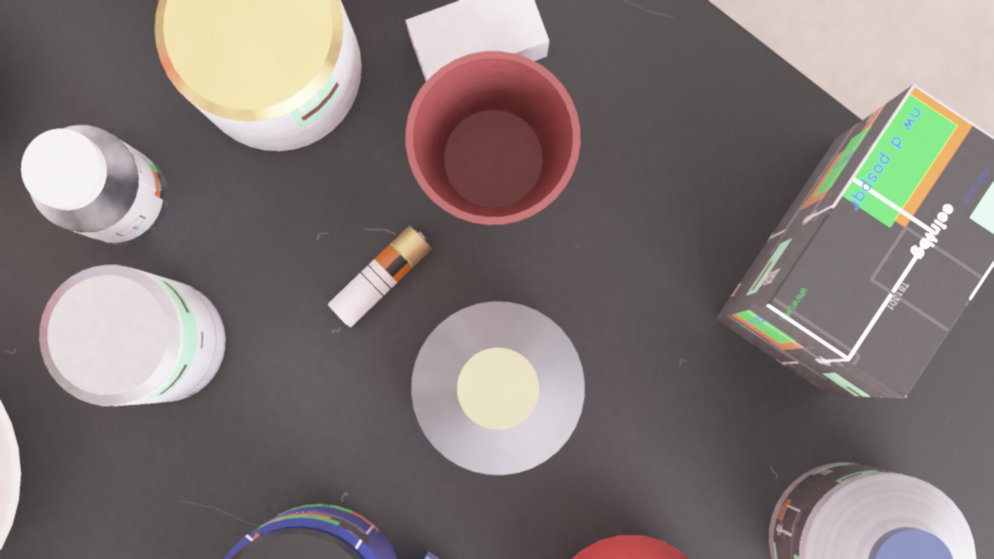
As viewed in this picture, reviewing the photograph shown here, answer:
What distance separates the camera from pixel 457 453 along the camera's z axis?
30.42 inches

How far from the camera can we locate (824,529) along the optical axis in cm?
77.1

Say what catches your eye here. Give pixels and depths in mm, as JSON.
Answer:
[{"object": "block", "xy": [477, 31], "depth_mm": 850}, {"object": "cup", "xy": [492, 137], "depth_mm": 884}]

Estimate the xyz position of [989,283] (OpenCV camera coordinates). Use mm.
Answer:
(218, 2, 885)

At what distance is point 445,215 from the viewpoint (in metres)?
0.887

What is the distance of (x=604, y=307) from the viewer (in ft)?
2.903

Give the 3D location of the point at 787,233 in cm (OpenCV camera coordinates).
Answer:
(11.9, -1.9, 81.7)

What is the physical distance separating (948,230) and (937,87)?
0.996 m

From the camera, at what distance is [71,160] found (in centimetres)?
76.5

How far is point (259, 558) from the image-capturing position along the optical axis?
2.528 feet

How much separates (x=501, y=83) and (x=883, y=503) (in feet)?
0.774

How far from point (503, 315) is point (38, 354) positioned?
0.766 feet

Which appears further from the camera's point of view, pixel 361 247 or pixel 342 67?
pixel 361 247

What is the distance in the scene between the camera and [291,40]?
78.0cm

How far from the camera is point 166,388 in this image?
30.71 inches

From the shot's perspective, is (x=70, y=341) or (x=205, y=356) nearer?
(x=70, y=341)

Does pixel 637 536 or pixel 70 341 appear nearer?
pixel 70 341

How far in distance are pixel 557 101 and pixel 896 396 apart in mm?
189
